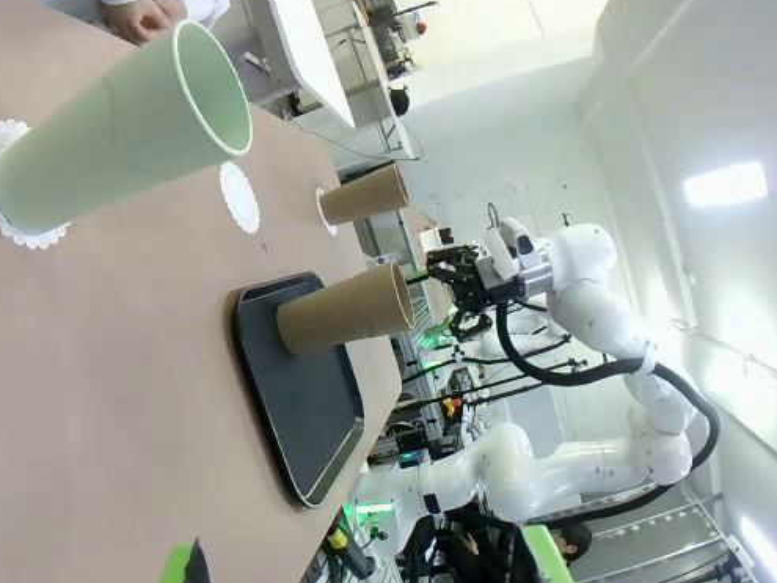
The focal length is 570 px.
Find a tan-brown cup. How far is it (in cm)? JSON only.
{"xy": [369, 305], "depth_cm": 64.8}
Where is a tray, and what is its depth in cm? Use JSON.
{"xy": [306, 395], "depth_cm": 77.6}
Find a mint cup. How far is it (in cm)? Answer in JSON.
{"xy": [164, 117], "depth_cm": 25.8}
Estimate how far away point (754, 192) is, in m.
2.522
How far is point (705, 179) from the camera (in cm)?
301.8
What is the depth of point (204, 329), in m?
0.541
